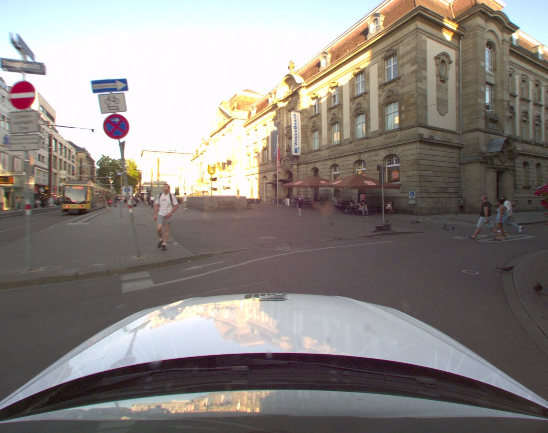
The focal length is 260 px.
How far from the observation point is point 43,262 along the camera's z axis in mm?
5585

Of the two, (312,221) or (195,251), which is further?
(312,221)

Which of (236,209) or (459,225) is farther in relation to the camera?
(236,209)

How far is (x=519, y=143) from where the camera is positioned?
95.4ft

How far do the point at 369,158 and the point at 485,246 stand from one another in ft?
64.2

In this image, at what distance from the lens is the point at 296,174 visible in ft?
119

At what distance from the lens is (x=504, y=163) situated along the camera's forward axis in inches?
981

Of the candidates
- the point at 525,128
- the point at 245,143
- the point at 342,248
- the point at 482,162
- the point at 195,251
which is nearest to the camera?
the point at 195,251

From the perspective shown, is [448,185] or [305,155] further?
[305,155]

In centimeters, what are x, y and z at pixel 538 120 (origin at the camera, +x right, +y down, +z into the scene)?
(3110, -1125, 3139)

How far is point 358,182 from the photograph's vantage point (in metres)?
21.5

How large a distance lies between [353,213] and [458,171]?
11.9 m

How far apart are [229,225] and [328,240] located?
575 cm

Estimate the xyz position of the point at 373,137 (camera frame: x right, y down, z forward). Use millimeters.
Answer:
(9957, -7927, 26165)

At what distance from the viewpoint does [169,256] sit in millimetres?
6344

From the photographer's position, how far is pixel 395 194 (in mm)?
24206

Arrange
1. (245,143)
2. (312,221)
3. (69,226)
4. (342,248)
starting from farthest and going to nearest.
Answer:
(245,143) > (312,221) > (69,226) > (342,248)

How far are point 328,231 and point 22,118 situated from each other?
10.3 metres

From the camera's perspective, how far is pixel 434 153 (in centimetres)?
2306

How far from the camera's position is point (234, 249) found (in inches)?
302

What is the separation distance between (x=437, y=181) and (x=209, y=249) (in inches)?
913

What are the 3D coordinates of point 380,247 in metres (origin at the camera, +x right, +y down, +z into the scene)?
(3.25, 0.92, 8.30)

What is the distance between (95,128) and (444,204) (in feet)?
86.1
